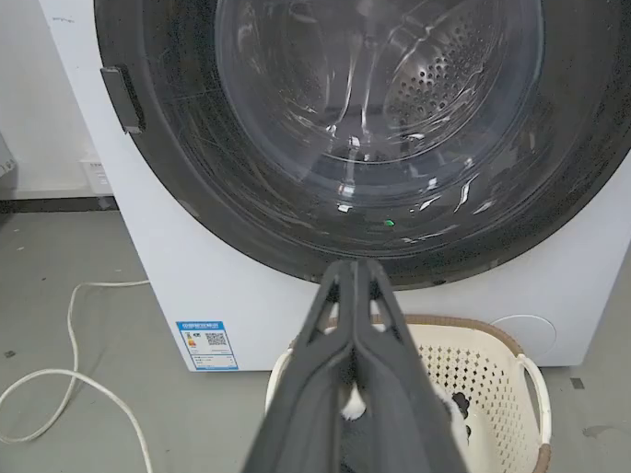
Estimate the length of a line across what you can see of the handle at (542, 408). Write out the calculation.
Actual size ≈ 9.1 cm
Edge pixels: (528, 358), (550, 437)
Size in pixels = √((550 − 528)² + (437 − 358)²) = 82 px
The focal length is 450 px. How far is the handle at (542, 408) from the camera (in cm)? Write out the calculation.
Distance = focal length × actual size ÷ size in pixels = 450 × 9.1 ÷ 82 = 49.9 cm
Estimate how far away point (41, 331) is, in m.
0.83
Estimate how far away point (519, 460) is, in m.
0.49
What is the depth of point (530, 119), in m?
0.43
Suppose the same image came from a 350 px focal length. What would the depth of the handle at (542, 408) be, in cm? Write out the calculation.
Distance = focal length × actual size ÷ size in pixels = 350 × 9.1 ÷ 82 = 38.8 cm
